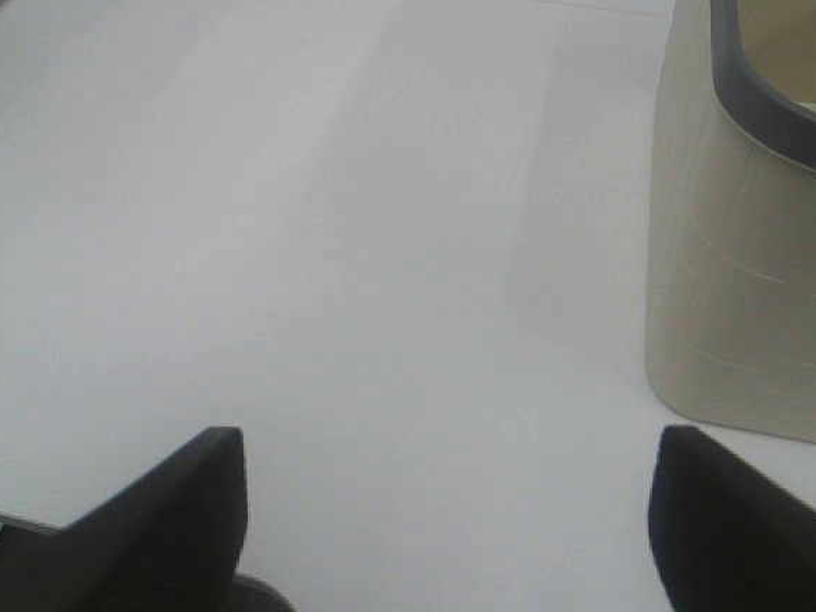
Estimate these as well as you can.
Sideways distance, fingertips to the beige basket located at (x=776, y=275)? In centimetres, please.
Right by 13.3 centimetres.
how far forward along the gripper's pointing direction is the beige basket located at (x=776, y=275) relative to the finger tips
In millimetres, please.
About 163 millimetres.
